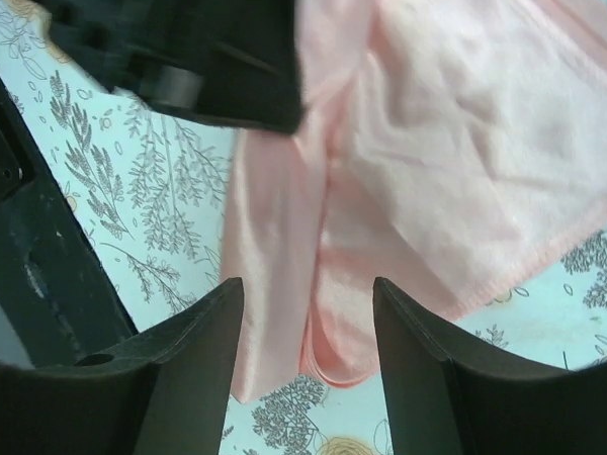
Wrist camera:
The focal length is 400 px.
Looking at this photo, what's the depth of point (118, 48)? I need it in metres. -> Roughly 0.097 m.
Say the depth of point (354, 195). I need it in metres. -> Roughly 0.204 m.
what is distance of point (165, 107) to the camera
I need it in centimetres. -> Roughly 11.2 cm.
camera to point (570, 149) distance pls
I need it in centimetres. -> Roughly 16.6 cm.
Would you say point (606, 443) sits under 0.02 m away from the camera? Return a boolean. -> False
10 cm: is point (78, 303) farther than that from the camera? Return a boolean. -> True
